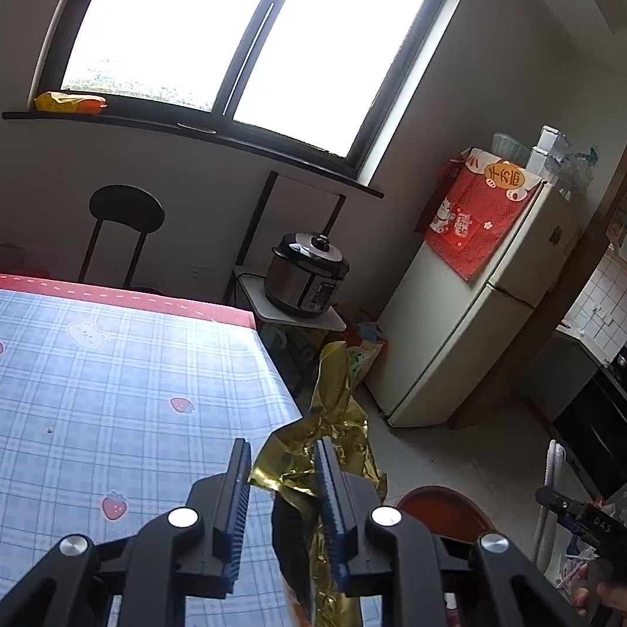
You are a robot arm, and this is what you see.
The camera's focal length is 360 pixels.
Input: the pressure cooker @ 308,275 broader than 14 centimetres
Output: yes
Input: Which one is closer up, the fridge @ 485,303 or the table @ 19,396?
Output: table
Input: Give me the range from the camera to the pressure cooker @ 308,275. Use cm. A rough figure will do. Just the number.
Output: 121
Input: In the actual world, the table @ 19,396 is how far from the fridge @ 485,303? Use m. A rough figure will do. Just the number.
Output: 1.51
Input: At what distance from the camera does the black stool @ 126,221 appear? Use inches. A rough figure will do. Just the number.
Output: 35
